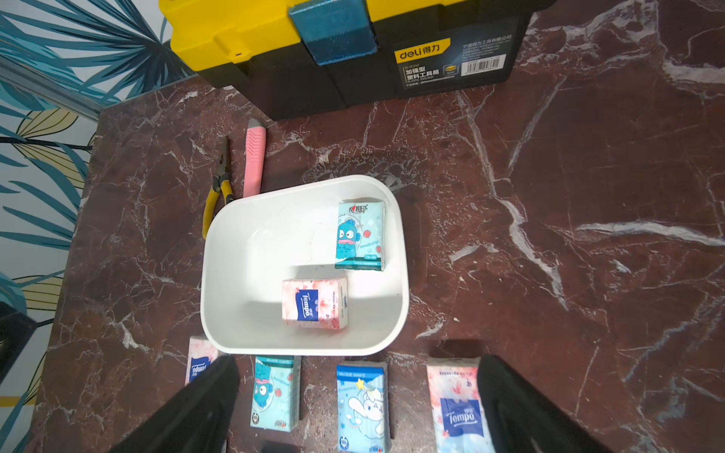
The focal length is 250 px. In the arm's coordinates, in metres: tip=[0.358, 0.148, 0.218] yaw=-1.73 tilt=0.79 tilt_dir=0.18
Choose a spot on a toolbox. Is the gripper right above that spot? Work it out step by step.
Toolbox: at (353, 59)
Going straight down, the gripper lands at: (416, 323)
Offset right in the picture ≈ -0.042 m
Offset up in the picture ≈ 0.254 m
Picture right, in the arm's axes = (cos(yaw), sin(yaw)) = (cos(-1.73), sin(-1.73)) = (-0.159, -0.987)
Picture up, in the arm's axes = (-sin(yaw), cos(yaw)) = (0.987, -0.159)
Move = offset right × picture right + offset up × picture up = -0.042 × (-0.159, -0.987) + 0.254 × (0.987, -0.159) = (0.257, 0.001) m
New position = tip + move = (0.358, 0.148) + (0.257, 0.001) = (0.615, 0.149) m
Length of the move = √(0.257² + 0.001²) = 0.257 m
Lined up (within 0.02 m)? 0.257 ≥ 0.02, so no
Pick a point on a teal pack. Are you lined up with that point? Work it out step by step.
Teal pack: at (360, 235)
Going straight down, the gripper lands at: (416, 323)
Offset right in the picture ≈ -0.053 m
Offset up in the picture ≈ 0.088 m
Picture right, in the arm's axes = (cos(yaw), sin(yaw)) = (cos(-1.73), sin(-1.73)) = (-0.159, -0.987)
Picture up, in the arm's axes = (-sin(yaw), cos(yaw)) = (0.987, -0.159)
Move = offset right × picture right + offset up × picture up = -0.053 × (-0.159, -0.987) + 0.088 × (0.987, -0.159) = (0.095, 0.038) m
New position = tip + move = (0.358, 0.148) + (0.095, 0.038) = (0.453, 0.186) m
Length of the move = √(0.095² + 0.038²) = 0.102 m
Lined up (within 0.02 m)? 0.102 ≥ 0.02, so no
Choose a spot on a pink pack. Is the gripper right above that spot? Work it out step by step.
Pink pack: at (314, 303)
Going straight down, the gripper lands at: (416, 323)
Offset right in the picture ≈ -0.108 m
Offset up in the picture ≈ 0.019 m
Picture right, in the arm's axes = (cos(yaw), sin(yaw)) = (cos(-1.73), sin(-1.73)) = (-0.159, -0.987)
Picture up, in the arm's axes = (-sin(yaw), cos(yaw)) = (0.987, -0.159)
Move = offset right × picture right + offset up × picture up = -0.108 × (-0.159, -0.987) + 0.019 × (0.987, -0.159) = (0.036, 0.104) m
New position = tip + move = (0.358, 0.148) + (0.036, 0.104) = (0.394, 0.252) m
Length of the move = √(0.036² + 0.104²) = 0.110 m
Lined up (within 0.02 m)? 0.110 ≥ 0.02, so no
